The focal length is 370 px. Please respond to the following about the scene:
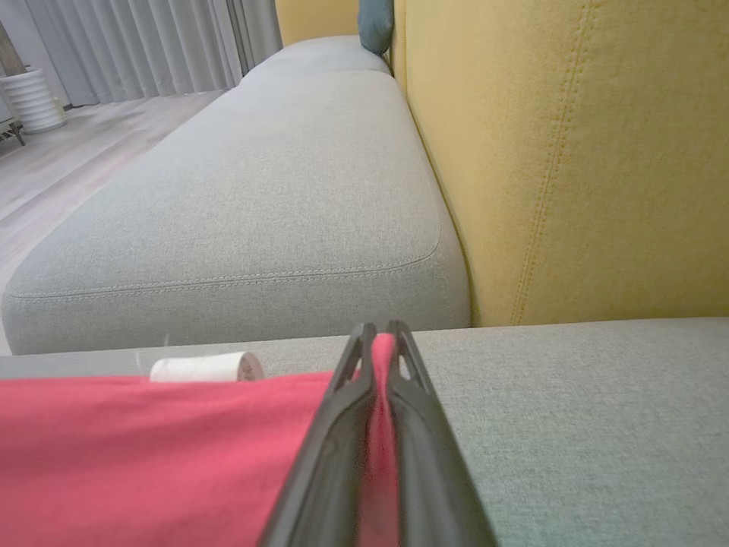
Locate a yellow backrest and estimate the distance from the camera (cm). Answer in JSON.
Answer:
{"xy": [612, 153], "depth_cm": 26.1}

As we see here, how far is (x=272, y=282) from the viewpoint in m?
0.395

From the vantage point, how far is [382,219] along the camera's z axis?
44.2 cm

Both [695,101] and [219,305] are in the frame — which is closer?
[695,101]

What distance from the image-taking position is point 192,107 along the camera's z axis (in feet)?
9.107

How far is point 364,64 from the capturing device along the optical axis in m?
1.369

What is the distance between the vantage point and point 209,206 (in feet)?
1.558

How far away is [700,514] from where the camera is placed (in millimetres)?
140

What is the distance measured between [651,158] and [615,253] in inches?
3.10

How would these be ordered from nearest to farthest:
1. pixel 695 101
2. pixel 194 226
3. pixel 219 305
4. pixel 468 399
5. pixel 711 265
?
pixel 468 399 → pixel 695 101 → pixel 711 265 → pixel 219 305 → pixel 194 226

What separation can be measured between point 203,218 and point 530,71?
0.368 metres

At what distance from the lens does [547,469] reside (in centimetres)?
16.4

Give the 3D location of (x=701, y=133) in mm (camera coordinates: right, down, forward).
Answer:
(227, -95, 245)

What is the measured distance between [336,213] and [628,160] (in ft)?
0.936

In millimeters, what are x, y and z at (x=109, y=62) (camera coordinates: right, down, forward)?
(-2057, -1701, 3151)

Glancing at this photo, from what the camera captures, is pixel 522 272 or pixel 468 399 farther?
pixel 522 272

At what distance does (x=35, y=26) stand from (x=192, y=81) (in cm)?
121.1

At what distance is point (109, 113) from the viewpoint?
9.652 feet

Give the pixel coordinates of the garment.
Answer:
(81, 448)
